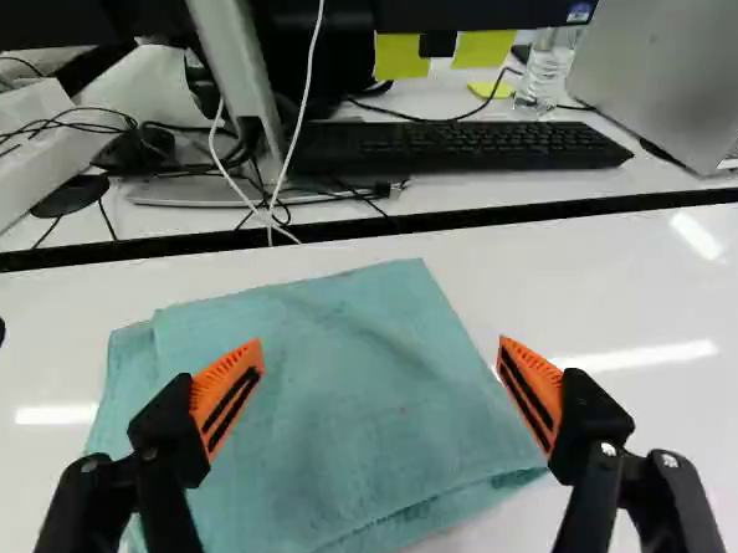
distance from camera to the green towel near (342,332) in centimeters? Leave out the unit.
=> 22.2
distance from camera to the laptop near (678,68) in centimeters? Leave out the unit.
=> 35.8
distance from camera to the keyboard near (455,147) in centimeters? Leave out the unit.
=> 37.2
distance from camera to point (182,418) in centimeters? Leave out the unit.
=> 11.2
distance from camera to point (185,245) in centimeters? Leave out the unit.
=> 32.2
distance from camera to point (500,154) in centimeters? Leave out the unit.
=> 36.8
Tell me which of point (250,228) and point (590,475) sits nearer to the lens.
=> point (590,475)
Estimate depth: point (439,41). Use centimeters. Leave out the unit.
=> 34.3
